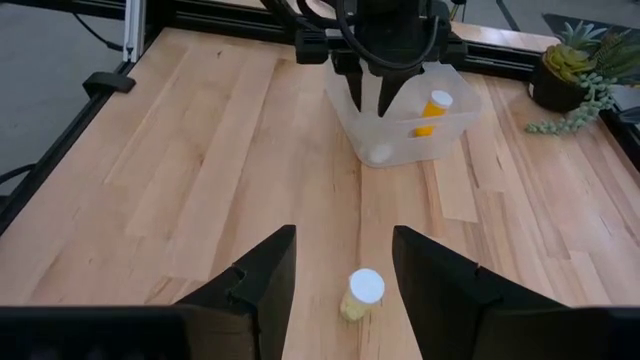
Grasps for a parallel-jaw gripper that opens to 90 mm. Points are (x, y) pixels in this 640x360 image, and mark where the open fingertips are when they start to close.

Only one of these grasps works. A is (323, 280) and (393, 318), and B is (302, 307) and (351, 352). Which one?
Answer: A

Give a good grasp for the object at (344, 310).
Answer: [[333, 280], [383, 317]]

